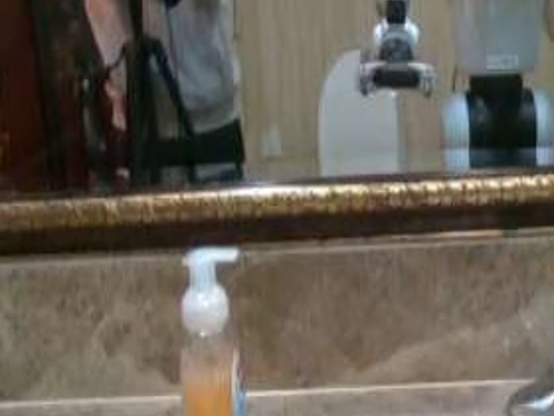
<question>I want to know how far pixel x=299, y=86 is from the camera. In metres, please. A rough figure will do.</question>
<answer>2.45 metres</answer>
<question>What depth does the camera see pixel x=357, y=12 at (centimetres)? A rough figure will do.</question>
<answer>237 centimetres</answer>
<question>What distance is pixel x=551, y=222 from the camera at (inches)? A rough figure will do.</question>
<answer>20 inches</answer>
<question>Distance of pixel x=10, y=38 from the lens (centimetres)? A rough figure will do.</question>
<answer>165 centimetres</answer>
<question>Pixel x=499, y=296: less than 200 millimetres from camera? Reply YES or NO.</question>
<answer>NO</answer>
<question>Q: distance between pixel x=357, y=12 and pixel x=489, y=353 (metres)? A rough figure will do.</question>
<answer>1.95 metres</answer>
